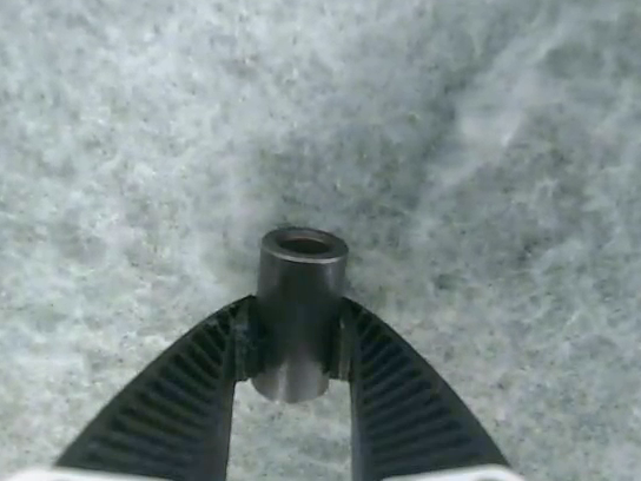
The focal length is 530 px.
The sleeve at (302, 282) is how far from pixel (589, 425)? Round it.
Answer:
9 cm
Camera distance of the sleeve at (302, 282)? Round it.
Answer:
11 cm
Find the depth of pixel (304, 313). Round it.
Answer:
11 cm
